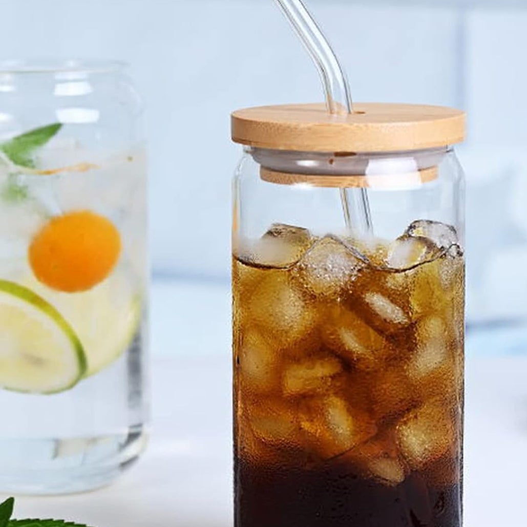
Operator: i need the depth for the glass cup with bamboo lid at pixel (x=347, y=332)
[A] 106.8 cm [B] 62.1 cm
Robot: [B] 62.1 cm
Operator: Work out how far the glass cup with bamboo lid at pixel (x=347, y=332) is from the lemon slice at pixel (x=101, y=318).
[A] 3.0 cm [B] 6.5 cm [C] 14.2 cm
Robot: [C] 14.2 cm
Operator: Report the point-to-point distance between the bamboo lid at pixel (x=349, y=127) and the glass straw at pixel (x=322, y=62).
[A] 4.8 cm [B] 3.3 cm
Robot: [A] 4.8 cm
Operator: I need to know which of the lemon slice at pixel (x=101, y=318) and the ice cube at pixel (x=334, y=425) is farther from the camera.
[A] the lemon slice [B] the ice cube
Robot: [A] the lemon slice
Operator: Quick sanity check: the bamboo lid at pixel (x=349, y=127) more than 30 cm out from the camera?
[A] No [B] Yes
Robot: [B] Yes
Operator: Please determine how far apart the ice cube at pixel (x=334, y=425) and the surface at (x=454, y=182) are.
[A] 8.4 cm [B] 5.9 cm [C] 4.2 cm
Robot: [A] 8.4 cm
